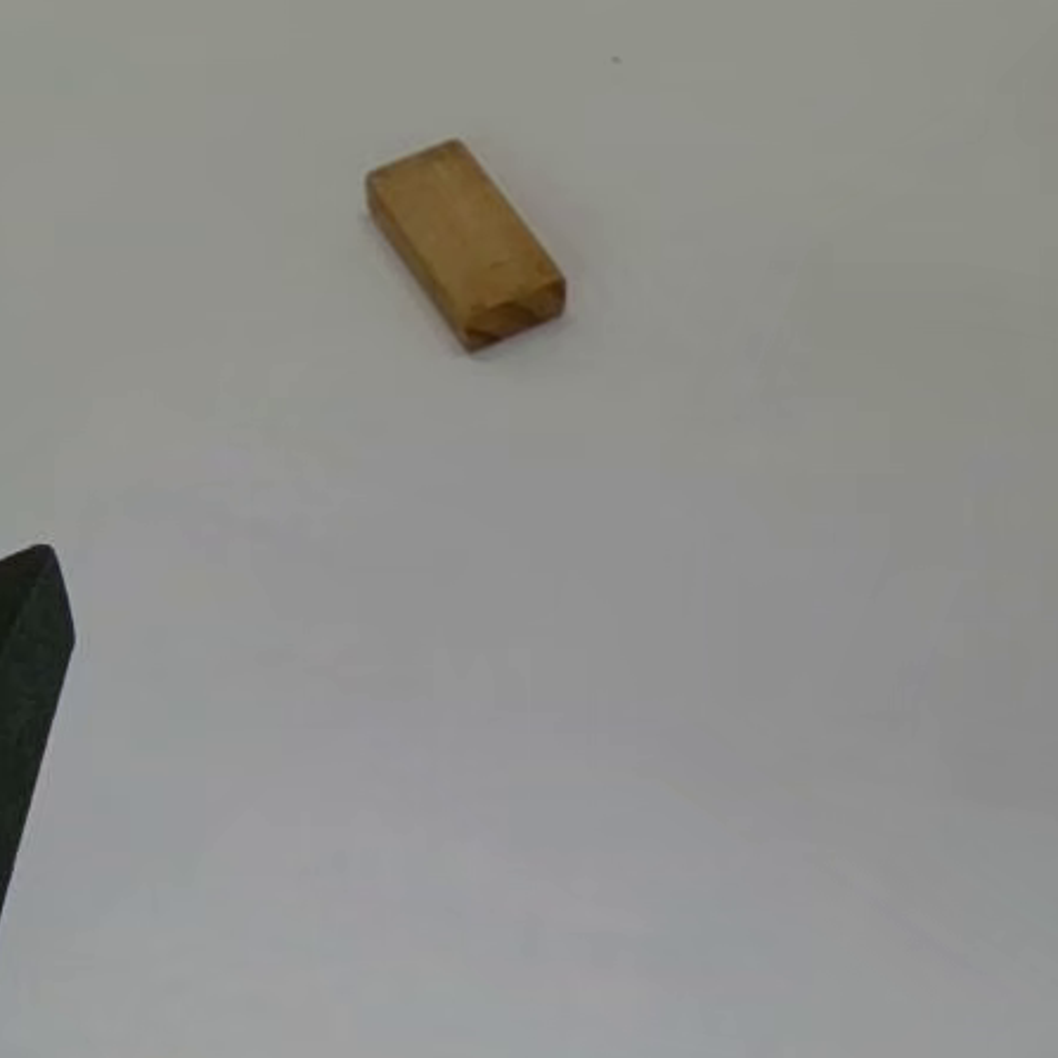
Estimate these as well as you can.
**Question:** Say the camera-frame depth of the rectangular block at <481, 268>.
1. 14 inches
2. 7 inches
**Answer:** 1. 14 inches

